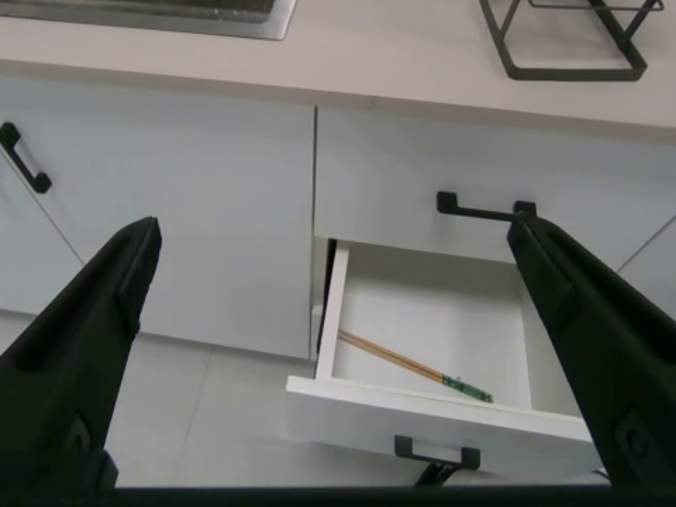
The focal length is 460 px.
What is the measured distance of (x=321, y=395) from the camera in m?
0.472

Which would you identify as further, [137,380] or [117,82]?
[137,380]

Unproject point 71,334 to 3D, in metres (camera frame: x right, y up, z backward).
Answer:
(-0.052, -0.016, -0.085)

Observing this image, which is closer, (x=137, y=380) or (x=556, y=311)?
(x=556, y=311)

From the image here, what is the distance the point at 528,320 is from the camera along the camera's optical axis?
72.2 cm

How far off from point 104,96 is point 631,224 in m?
0.555

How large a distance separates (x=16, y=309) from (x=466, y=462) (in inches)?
33.76

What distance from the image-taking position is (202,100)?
16.59 inches

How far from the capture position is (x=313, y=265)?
2.076 feet

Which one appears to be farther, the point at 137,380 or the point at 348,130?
the point at 137,380

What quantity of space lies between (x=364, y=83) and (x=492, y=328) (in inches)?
18.51

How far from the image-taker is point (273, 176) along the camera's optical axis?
0.499 m

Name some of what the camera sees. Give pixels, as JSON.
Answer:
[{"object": "drawer", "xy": [328, 324]}]

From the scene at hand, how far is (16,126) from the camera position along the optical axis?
476mm

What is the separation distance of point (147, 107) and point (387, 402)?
380 millimetres

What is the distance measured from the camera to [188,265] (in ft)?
2.178

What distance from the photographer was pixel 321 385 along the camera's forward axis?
47.9 cm

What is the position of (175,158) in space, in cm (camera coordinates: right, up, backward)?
(-17.8, 10.4, -48.9)
